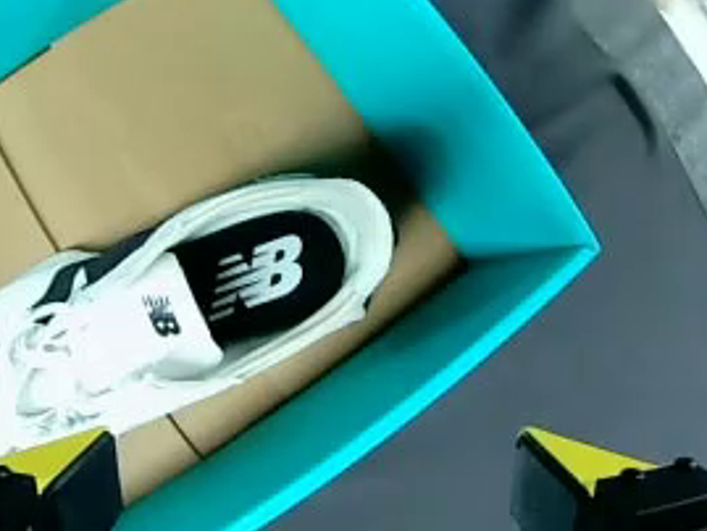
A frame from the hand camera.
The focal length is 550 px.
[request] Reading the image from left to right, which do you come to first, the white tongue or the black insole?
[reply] The white tongue
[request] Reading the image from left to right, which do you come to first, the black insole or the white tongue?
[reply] The white tongue
